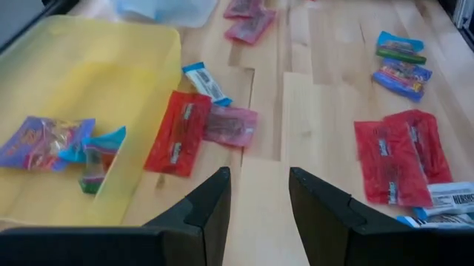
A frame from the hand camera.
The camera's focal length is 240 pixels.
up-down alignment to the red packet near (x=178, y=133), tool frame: 4 cm down.
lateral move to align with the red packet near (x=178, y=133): 8 cm left.
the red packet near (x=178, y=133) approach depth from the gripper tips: 17 cm.
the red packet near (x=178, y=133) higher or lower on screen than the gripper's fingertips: Higher.
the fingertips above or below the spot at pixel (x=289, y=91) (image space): Below.
